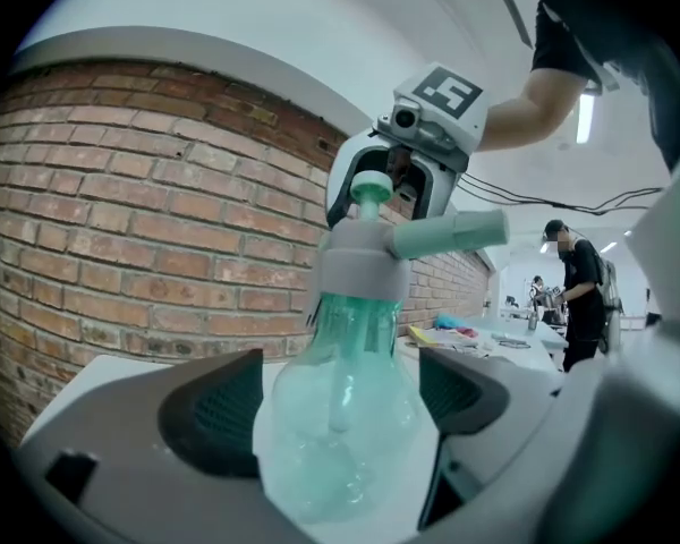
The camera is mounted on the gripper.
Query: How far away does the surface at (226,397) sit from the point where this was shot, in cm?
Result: 5.0 centimetres
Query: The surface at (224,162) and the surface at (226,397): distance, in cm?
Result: 44.5 centimetres
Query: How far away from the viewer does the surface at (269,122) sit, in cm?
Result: 35.1 centimetres
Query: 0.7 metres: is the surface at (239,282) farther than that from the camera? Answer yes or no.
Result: no
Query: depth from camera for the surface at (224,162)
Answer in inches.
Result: 12.0 inches
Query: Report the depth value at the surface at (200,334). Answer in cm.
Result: 29.0 centimetres
